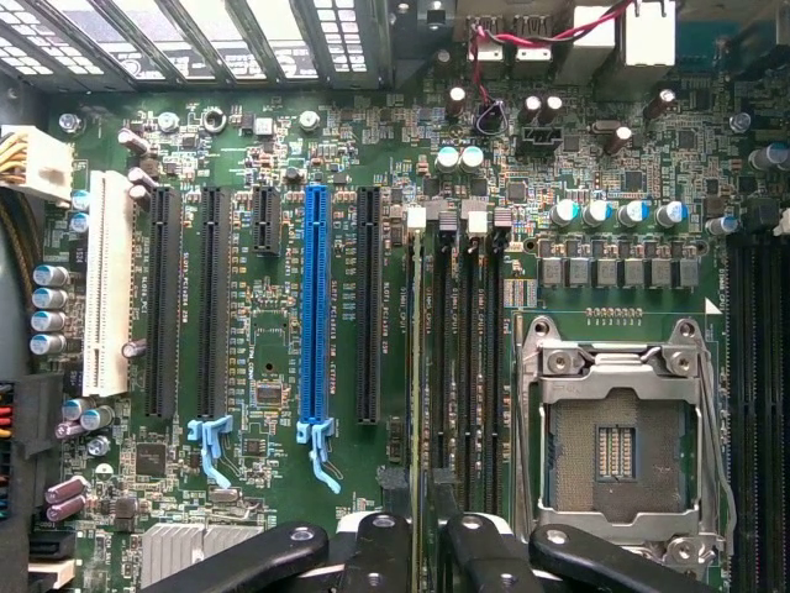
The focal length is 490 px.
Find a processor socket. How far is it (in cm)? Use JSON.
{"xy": [611, 451], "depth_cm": 18.8}
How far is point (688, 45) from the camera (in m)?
0.189
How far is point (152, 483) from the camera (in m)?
0.196
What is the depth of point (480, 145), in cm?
19.7
